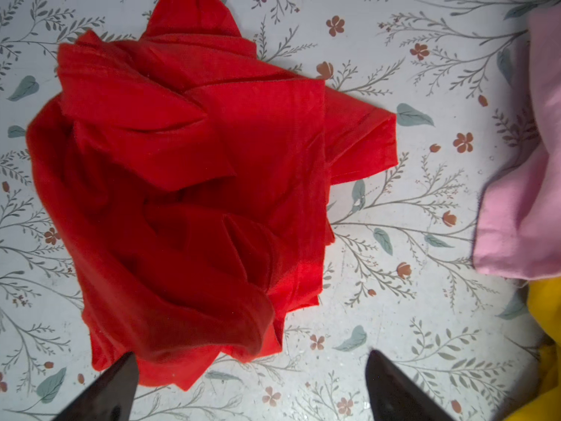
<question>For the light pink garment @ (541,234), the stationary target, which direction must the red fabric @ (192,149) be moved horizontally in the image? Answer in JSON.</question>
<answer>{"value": "right"}</answer>
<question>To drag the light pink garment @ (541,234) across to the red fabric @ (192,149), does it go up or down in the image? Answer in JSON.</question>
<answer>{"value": "up"}</answer>
